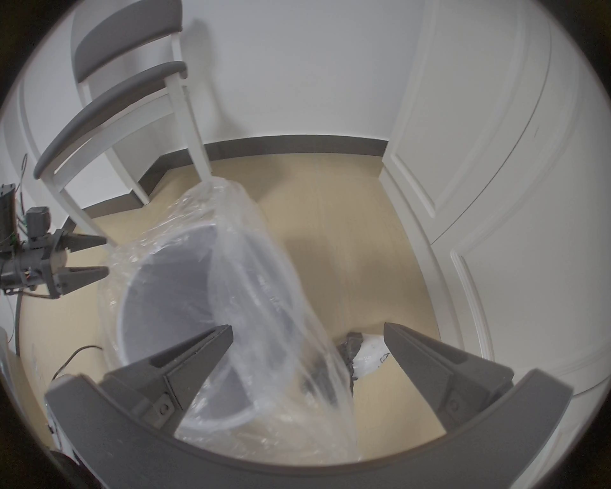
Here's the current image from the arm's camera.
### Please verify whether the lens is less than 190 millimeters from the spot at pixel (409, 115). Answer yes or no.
no

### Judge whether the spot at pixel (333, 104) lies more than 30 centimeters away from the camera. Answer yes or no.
yes

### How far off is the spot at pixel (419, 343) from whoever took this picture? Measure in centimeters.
around 6.0 centimeters

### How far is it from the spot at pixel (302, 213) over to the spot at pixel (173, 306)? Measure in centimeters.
around 42.7 centimeters

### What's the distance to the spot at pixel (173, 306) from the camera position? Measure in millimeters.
around 188 millimeters

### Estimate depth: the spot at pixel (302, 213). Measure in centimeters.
around 52.7 centimeters

